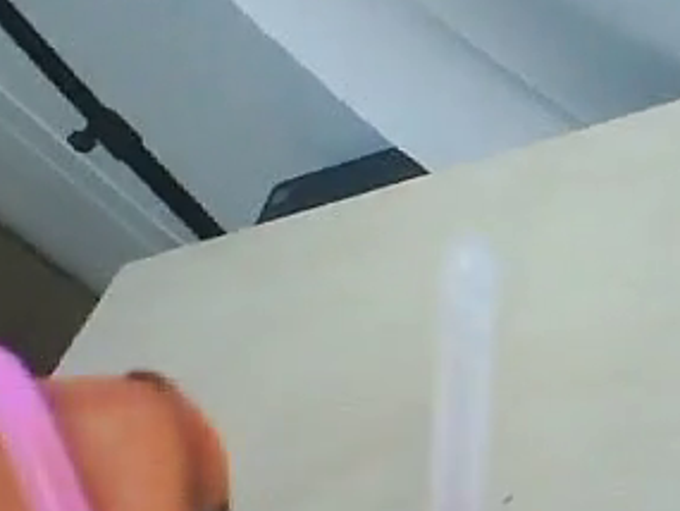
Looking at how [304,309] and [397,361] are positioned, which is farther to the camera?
[304,309]

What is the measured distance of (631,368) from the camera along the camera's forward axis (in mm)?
425

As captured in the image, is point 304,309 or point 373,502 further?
point 304,309

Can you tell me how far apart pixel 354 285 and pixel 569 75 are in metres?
0.32

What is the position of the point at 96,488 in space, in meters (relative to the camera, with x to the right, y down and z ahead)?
(-0.030, 0.029, 0.149)

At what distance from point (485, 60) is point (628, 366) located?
19.84 inches

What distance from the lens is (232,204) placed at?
1531mm

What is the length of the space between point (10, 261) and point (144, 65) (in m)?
0.80

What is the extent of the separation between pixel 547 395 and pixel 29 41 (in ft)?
2.32

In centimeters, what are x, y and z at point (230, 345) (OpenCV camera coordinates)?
(-6.0, 5.0, 65.5)

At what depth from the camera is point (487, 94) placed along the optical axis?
902mm

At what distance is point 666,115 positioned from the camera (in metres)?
0.51

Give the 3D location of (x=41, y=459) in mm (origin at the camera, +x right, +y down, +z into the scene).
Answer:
(-36, 25, 147)

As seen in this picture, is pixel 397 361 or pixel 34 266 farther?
pixel 34 266

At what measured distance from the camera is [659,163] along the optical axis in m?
0.49

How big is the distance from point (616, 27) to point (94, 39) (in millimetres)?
767

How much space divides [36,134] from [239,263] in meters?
1.25

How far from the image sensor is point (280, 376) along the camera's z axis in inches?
23.72

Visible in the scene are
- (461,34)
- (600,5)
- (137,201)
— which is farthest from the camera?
(137,201)

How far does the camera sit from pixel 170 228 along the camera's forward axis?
1.94 metres

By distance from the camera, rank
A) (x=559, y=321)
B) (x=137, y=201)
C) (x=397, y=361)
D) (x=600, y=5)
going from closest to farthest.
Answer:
(x=559, y=321) → (x=397, y=361) → (x=600, y=5) → (x=137, y=201)

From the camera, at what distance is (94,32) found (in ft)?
4.53

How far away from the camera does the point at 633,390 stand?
419 millimetres
